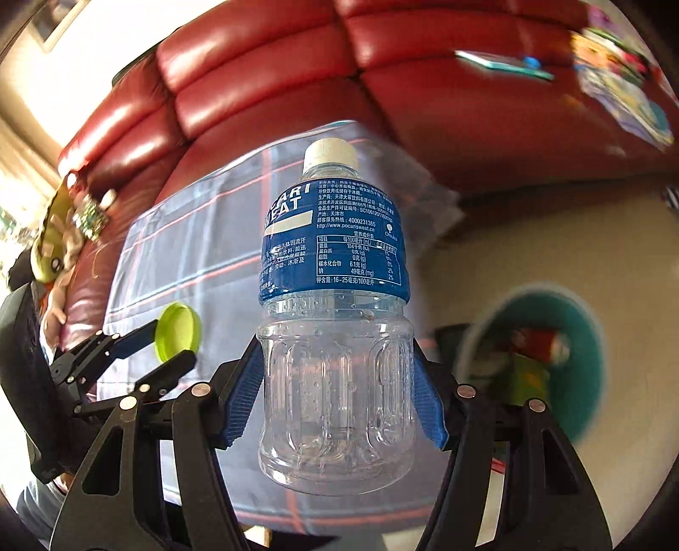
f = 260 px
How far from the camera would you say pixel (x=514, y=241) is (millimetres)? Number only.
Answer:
645
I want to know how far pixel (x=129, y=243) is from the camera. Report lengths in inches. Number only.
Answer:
18.5
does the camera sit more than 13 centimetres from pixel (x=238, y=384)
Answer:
no
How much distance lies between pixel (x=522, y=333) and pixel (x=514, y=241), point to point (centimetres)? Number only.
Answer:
47.9
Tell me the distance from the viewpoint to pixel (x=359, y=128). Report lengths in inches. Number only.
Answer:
15.1
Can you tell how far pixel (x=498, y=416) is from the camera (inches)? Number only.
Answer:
2.6
